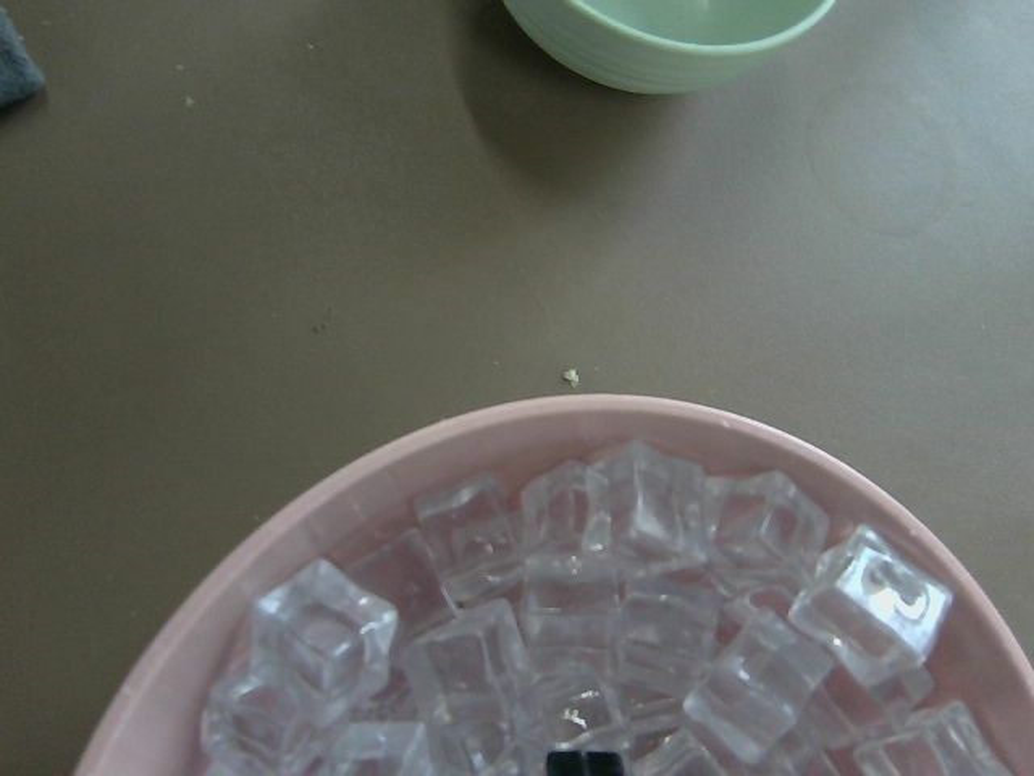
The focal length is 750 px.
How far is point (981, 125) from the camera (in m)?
0.324
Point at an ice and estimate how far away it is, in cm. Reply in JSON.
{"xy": [870, 605], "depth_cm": 16.0}
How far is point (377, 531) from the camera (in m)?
0.172
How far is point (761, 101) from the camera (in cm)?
30.1
